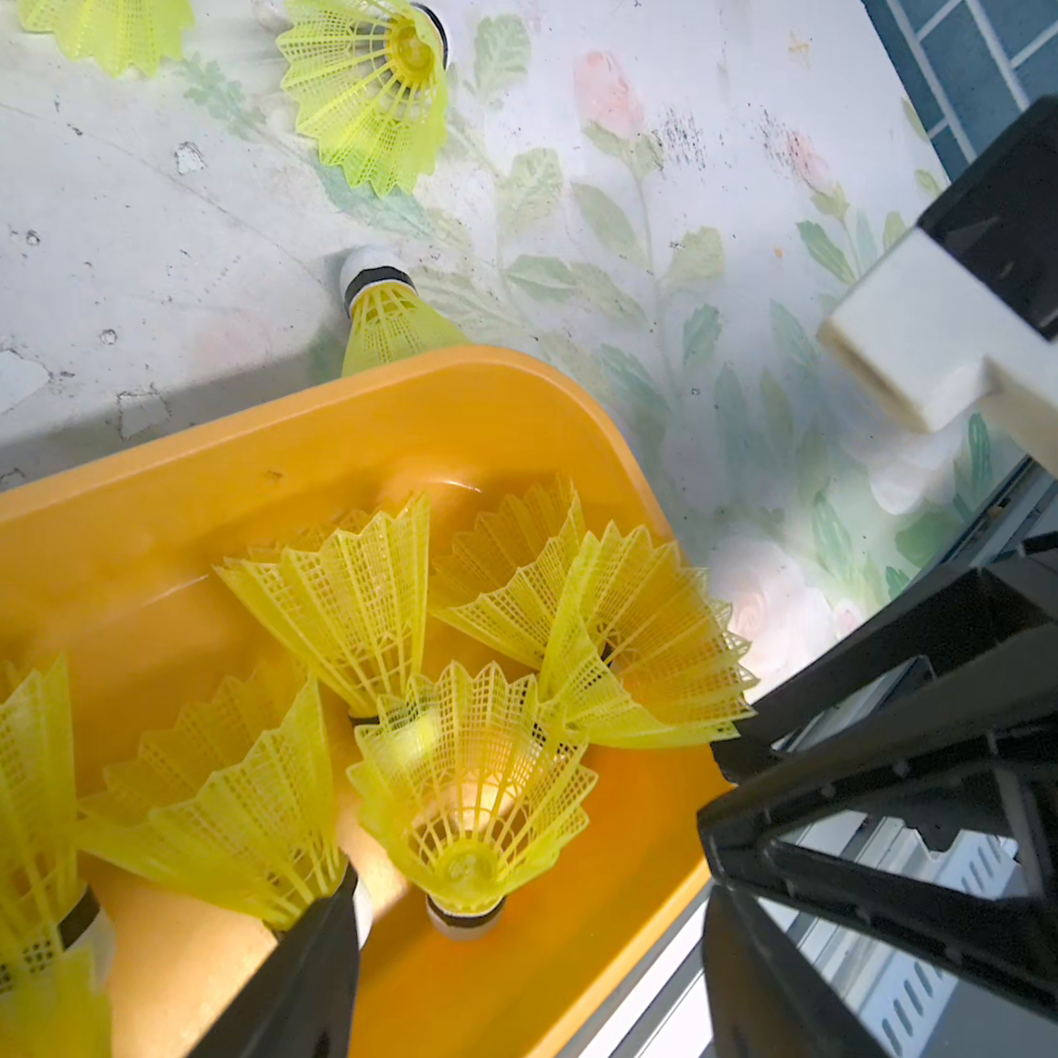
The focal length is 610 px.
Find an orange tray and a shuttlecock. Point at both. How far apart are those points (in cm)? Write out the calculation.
Orange tray: at (70, 566), depth ≈ 14.7 cm
Shuttlecock: at (362, 48), depth ≈ 24.2 cm
Gap across the image ≈ 19.4 cm
Depth gap = 24.2 − 14.7 = 9.5 cm
Straight-line distance = √(gap across the image² + depth gap²) = √(19.4² + 9.5²) = 21.6 cm
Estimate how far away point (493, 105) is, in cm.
28.8
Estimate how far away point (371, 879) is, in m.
0.199
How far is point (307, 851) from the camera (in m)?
0.153
